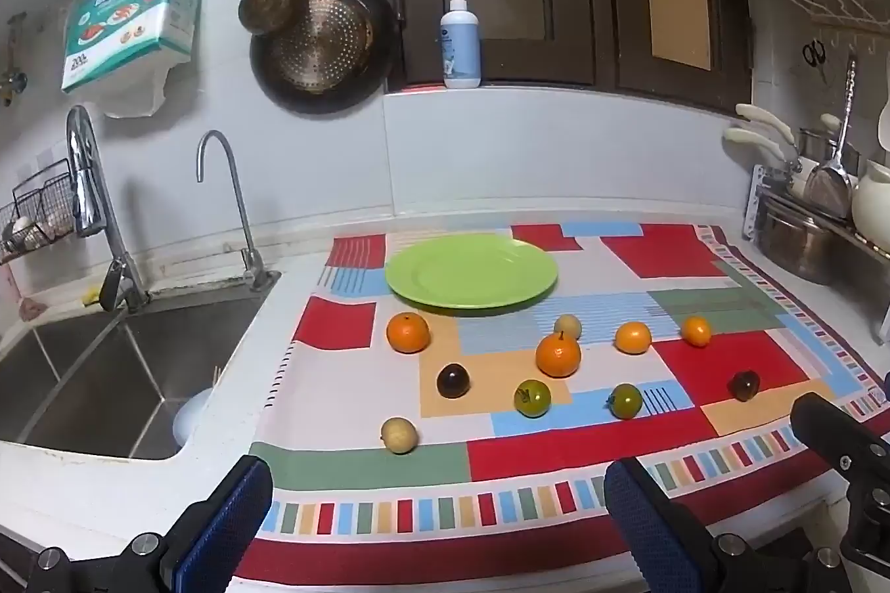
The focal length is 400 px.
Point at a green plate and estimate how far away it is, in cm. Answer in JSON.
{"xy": [459, 270], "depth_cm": 52.6}
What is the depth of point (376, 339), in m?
0.412
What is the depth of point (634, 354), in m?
0.364
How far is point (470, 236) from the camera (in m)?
0.585
